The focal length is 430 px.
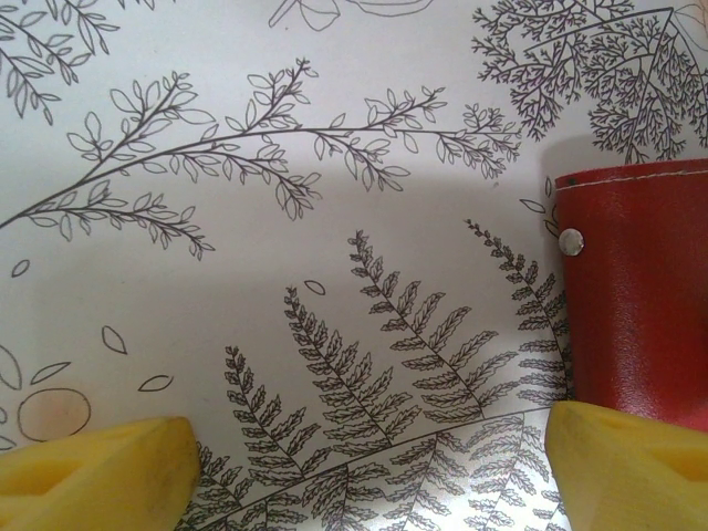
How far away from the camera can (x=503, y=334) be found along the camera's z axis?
109 mm

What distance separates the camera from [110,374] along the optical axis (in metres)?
0.088

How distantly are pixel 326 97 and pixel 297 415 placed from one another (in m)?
0.072

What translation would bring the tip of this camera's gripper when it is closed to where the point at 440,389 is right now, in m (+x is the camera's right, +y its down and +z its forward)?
(0.019, -0.004, 0.012)

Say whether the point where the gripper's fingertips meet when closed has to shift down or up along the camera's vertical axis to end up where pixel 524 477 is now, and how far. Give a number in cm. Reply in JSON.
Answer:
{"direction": "down", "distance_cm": 2.1}

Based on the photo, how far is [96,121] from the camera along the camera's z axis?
8.6 cm

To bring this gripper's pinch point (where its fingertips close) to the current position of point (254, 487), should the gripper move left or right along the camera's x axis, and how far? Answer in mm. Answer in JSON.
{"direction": "left", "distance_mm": 25}

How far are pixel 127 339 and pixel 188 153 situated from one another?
0.041m

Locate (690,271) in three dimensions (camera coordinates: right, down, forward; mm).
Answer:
(76, 1, 97)

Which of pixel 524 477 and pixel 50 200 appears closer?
pixel 50 200

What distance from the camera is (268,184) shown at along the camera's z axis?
0.095m

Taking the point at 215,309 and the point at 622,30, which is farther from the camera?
the point at 622,30

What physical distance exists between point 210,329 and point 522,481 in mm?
88

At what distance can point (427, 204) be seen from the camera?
4.08 inches

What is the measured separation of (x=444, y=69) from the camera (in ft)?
0.341

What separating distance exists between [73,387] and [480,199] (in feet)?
0.326

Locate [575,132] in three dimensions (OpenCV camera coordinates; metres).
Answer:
(0.058, -0.035, 0.113)

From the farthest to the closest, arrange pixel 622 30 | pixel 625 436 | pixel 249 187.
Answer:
pixel 622 30
pixel 249 187
pixel 625 436

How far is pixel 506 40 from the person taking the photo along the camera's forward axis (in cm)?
10.8

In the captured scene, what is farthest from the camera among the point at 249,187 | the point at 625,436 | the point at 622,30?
the point at 622,30

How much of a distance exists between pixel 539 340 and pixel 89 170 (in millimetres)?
112

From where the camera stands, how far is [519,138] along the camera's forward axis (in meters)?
0.109

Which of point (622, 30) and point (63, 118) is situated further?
point (622, 30)

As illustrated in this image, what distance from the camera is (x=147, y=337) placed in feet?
0.293

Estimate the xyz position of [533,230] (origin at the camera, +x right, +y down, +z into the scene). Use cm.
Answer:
(4.5, -0.9, 11.1)

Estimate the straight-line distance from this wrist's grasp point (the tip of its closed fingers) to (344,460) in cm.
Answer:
1.4
